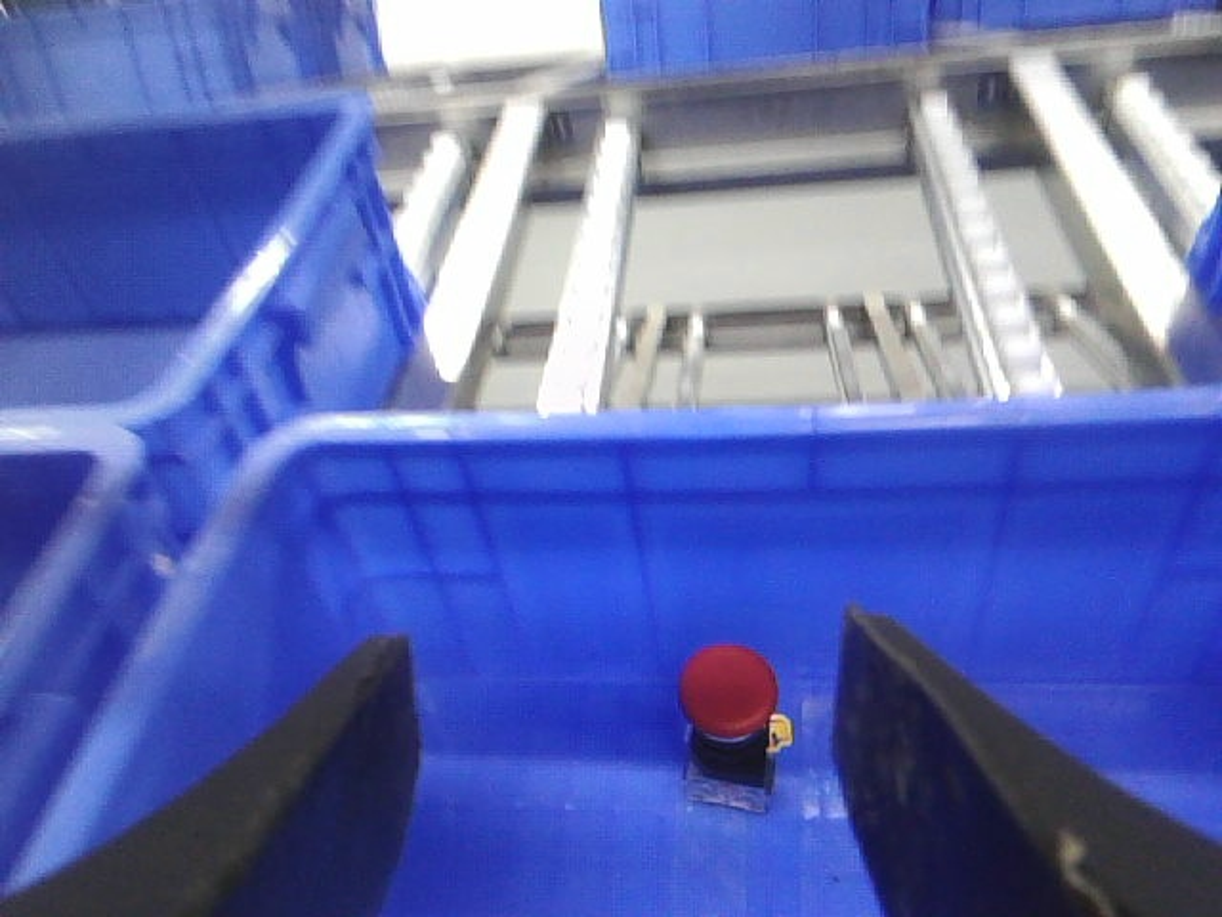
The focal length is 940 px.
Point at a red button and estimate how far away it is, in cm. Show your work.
Pixel: (728, 686)
Edge pixels: (680, 691), (778, 691)
Apparent size = 778 - 680 = 98 px
True size ≈ 3.7 cm
Distance = focal length * true size / apparent size = 940 * 3.7 / 98 = 35.5 cm
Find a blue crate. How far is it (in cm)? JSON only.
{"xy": [554, 558], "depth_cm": 39.7}
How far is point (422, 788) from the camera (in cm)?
42.9
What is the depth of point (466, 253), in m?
0.778
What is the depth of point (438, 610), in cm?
43.0
